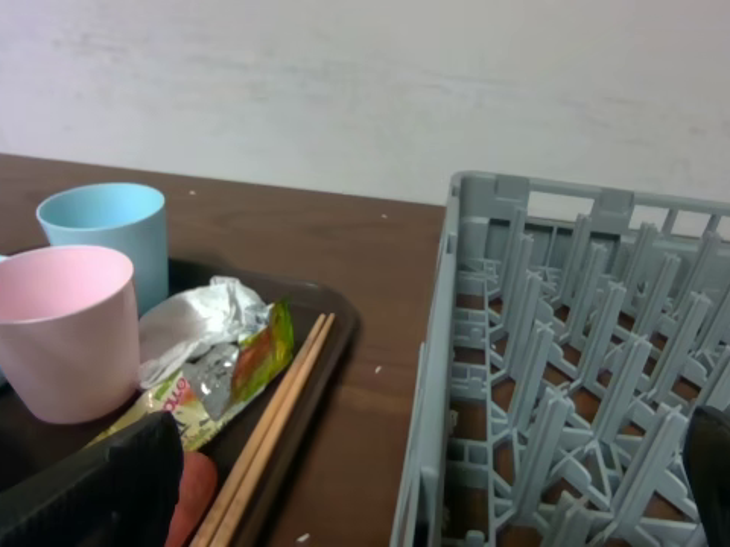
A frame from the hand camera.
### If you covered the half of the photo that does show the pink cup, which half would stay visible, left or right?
Right.

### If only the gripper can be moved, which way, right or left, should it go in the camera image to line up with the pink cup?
Left.

